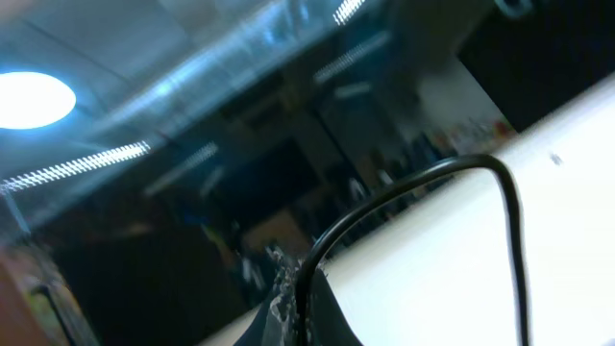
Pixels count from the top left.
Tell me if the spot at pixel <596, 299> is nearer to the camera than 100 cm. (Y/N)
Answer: Y.
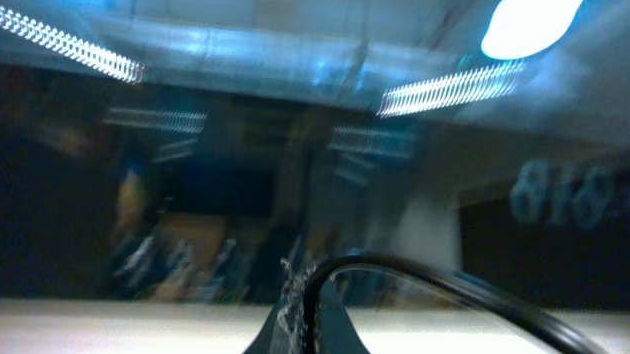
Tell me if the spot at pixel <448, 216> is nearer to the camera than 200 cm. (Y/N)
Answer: Y.
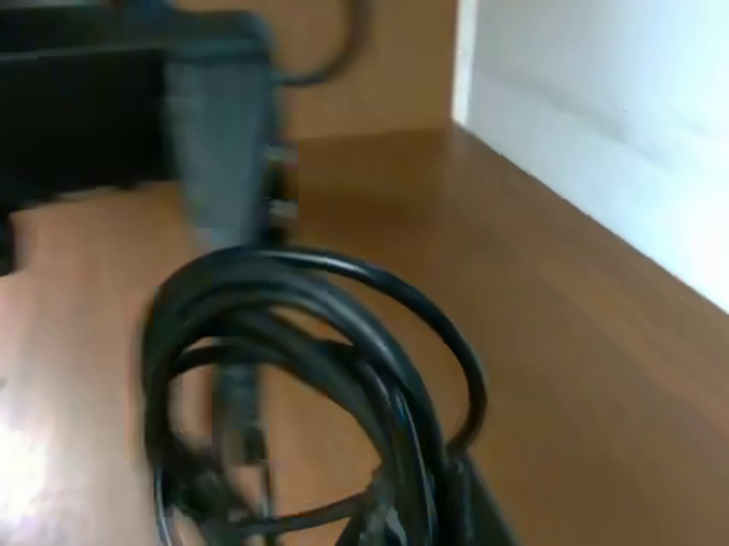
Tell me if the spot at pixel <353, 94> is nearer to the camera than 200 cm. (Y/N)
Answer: Y.
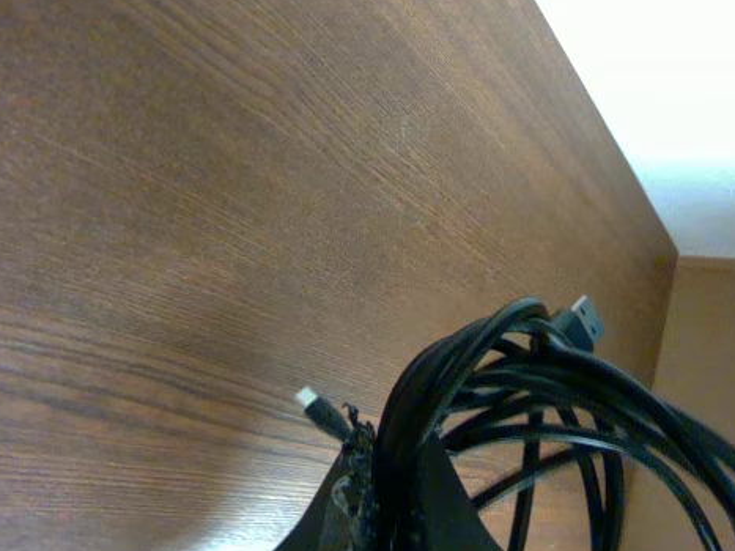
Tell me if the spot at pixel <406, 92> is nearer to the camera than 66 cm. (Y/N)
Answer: Y.
